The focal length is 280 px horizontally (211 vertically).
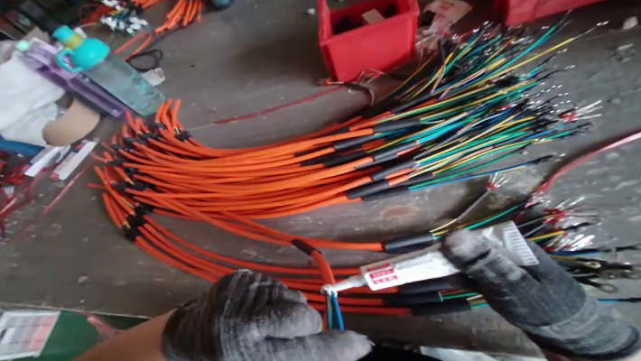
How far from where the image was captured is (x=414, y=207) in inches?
17.08

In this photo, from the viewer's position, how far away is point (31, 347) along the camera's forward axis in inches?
44.27

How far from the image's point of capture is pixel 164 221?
1.755 feet

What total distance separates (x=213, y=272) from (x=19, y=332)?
1.782 metres

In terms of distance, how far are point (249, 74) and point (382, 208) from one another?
1.899ft

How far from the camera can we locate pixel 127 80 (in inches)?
28.64

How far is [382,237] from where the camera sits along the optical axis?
0.407m

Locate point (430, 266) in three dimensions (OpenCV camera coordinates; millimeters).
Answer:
(77, 82, 202)

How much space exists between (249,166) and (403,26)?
39.0 cm

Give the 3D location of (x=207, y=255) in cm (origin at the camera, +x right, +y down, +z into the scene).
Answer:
(-20.3, 17.9, 46.3)

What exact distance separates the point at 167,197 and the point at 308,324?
481 mm

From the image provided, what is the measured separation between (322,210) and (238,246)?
16.6 centimetres

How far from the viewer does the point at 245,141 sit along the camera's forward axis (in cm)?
60.5

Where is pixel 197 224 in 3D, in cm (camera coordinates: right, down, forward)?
(-23.6, 11.1, 50.4)

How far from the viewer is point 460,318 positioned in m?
0.323

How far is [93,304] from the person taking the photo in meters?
0.458

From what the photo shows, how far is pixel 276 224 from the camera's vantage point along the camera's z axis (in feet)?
1.527

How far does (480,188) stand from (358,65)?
375 mm
